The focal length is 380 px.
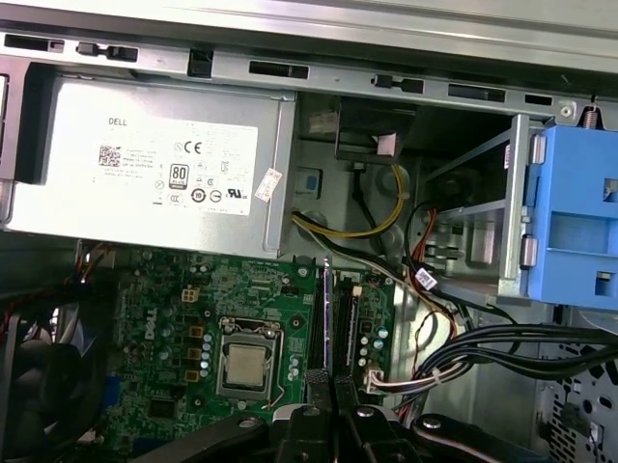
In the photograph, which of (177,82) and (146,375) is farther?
(146,375)

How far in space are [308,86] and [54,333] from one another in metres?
0.197

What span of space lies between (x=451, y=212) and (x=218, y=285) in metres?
0.192

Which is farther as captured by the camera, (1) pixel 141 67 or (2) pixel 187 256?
(2) pixel 187 256

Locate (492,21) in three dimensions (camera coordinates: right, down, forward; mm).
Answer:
(84, -97, 171)

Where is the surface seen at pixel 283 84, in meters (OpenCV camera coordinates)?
(-0.011, -0.069, 0.174)

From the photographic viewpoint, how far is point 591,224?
0.175m

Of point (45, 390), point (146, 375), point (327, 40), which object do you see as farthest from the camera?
point (146, 375)

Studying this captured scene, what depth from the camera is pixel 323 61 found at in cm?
17.3

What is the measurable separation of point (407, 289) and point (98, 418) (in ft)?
0.826

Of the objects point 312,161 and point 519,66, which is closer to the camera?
point 519,66

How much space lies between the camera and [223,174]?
18.2 cm

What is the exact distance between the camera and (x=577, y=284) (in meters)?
0.170

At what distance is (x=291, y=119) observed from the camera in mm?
183

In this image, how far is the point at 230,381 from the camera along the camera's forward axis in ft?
1.032

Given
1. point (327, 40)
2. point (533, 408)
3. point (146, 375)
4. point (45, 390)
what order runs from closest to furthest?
point (327, 40), point (45, 390), point (146, 375), point (533, 408)

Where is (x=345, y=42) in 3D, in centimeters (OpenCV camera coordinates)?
(1.7, -8.5, 16.7)

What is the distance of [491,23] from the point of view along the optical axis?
171 millimetres

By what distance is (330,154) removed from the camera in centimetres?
33.5

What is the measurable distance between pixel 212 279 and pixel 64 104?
0.176 m

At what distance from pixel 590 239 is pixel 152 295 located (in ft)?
0.993

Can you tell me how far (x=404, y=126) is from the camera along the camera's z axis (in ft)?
0.605

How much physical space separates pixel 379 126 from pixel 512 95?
6.2cm
